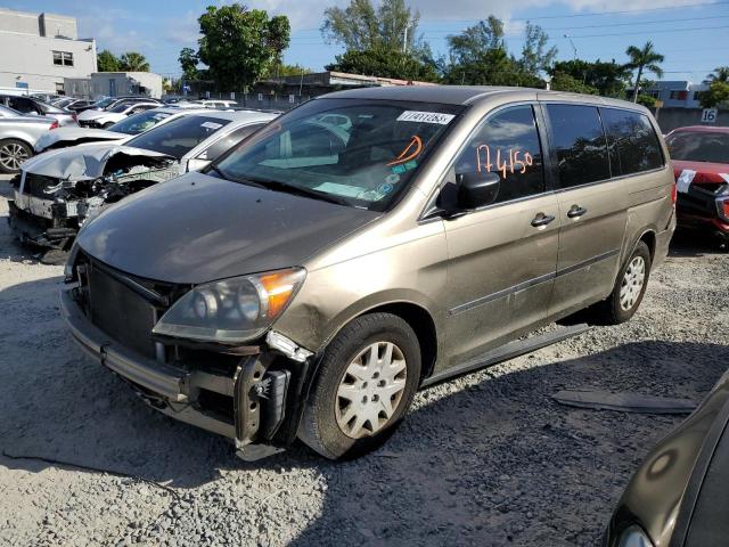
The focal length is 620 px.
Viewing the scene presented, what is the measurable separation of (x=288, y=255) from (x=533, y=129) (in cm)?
199

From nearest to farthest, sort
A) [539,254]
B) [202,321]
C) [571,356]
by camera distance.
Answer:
[202,321], [539,254], [571,356]

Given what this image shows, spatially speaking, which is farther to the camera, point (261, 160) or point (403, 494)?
point (261, 160)

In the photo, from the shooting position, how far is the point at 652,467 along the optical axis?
1.88 m

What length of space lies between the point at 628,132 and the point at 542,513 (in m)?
3.27

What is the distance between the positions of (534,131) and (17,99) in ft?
51.3

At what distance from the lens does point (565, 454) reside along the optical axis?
330cm

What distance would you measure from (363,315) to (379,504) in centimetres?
87

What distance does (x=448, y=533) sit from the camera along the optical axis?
8.73 ft

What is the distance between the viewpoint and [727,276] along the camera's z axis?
23.5 feet

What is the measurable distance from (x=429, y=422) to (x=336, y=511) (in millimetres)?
938

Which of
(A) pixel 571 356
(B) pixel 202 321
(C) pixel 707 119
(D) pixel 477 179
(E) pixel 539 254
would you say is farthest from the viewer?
(C) pixel 707 119

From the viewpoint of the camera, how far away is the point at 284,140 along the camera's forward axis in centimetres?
401

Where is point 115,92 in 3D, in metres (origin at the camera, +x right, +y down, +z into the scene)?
(-22.32, -16.19, 55.16)

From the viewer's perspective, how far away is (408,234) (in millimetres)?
3020

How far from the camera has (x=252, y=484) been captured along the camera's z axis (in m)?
2.90

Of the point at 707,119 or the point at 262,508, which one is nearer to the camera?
the point at 262,508

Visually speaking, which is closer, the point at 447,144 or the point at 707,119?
the point at 447,144

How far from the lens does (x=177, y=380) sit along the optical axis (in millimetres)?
2576

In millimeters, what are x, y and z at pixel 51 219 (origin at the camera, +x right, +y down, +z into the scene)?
(-3018, -522, 5938)

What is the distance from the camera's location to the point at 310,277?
266 cm

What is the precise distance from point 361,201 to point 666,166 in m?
3.42

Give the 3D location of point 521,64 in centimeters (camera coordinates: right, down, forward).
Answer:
(1785, -2383, 7012)
